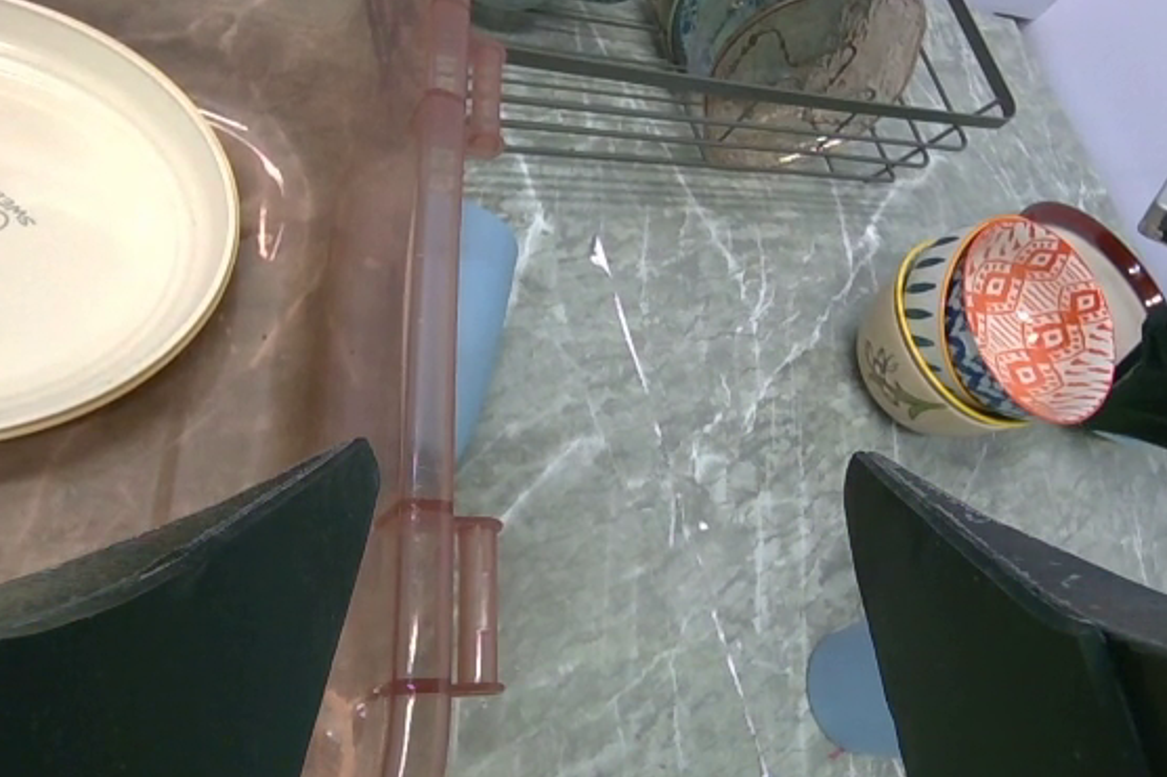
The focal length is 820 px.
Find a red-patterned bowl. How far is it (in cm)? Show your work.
Pixel: (1035, 303)
Endpoints: (1000, 222), (1082, 420)
Size in the image = √((1082 − 1000)² + (420 − 222)²) = 214 px
Actual size ≈ 11.8 cm
Depth = focal length × actual size / size in the image = 820 × 11.8 / 214 = 45.2 cm
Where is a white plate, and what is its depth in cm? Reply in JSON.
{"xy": [103, 187], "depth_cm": 33.8}
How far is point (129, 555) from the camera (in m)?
0.094
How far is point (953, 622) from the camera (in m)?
0.097
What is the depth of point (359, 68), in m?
0.447
